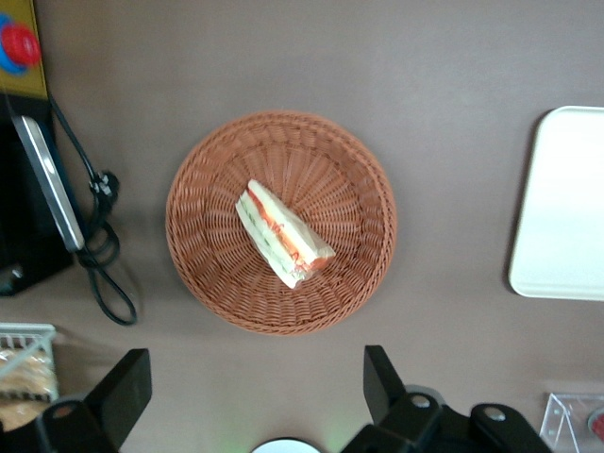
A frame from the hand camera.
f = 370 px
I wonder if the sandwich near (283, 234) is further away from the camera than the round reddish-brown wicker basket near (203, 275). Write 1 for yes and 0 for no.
0
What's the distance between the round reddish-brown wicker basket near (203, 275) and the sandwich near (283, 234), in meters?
Close to 0.148m.
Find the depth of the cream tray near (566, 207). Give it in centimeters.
50.3cm.
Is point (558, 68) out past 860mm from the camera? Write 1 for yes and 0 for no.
0
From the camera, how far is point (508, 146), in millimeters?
Maybe 488mm.
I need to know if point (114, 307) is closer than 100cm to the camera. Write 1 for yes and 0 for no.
1
